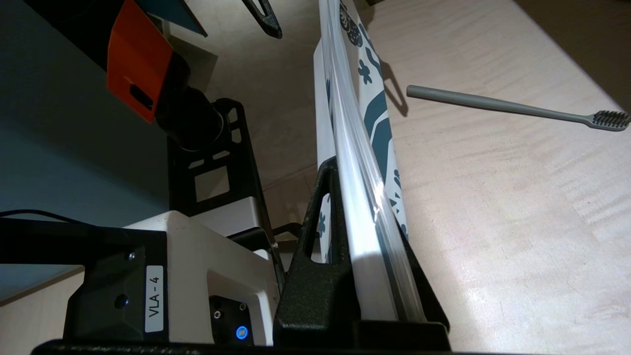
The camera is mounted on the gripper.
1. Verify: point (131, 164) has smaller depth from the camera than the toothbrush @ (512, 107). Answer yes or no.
No
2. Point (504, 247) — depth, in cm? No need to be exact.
Maybe 24 cm.
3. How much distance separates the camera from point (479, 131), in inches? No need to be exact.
I'd say 11 in.
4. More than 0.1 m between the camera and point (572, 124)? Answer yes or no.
Yes
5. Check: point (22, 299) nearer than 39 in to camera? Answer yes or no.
No
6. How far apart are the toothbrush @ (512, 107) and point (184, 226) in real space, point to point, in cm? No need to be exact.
Close to 30 cm.
